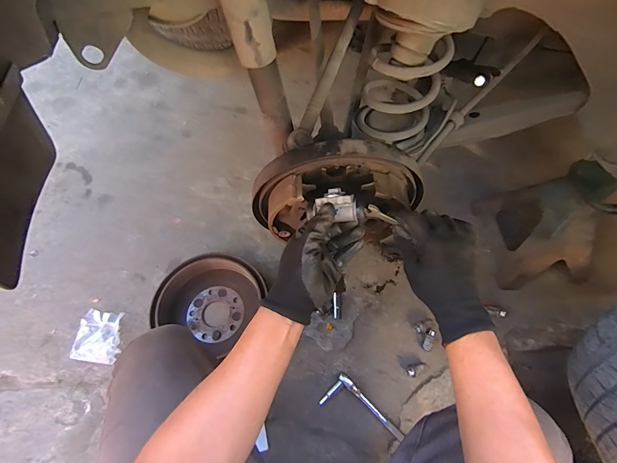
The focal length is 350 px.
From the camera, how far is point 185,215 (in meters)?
1.015

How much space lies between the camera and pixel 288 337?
42.2cm

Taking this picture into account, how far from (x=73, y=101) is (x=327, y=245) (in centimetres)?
127.4

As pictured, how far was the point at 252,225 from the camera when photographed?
99.1 cm

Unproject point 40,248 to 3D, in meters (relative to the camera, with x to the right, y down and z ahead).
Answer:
(-0.723, 0.046, 0.956)

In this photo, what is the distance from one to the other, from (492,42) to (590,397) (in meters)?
0.637

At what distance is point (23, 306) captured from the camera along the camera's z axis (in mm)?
880

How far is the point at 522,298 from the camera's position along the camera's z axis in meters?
0.891

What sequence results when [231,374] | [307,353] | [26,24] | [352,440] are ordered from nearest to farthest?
1. [231,374]
2. [26,24]
3. [352,440]
4. [307,353]

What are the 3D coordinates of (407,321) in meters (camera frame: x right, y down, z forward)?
(0.240, 0.220, 0.864)

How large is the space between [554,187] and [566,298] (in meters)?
0.312

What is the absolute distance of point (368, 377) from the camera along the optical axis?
0.794 m

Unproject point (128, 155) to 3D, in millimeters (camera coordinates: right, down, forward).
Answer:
(-565, -240, 1115)

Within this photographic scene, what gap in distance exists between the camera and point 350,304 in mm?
876

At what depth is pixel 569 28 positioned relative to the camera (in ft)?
1.725

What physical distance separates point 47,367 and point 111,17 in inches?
30.03

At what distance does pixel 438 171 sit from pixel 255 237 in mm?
594

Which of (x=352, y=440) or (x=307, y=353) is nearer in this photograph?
(x=352, y=440)

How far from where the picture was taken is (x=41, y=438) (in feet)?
2.439

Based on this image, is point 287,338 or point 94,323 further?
point 94,323

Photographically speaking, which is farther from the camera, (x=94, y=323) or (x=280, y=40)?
(x=280, y=40)

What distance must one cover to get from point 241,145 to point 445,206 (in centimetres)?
64.2

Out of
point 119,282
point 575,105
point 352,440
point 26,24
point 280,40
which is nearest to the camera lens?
point 26,24
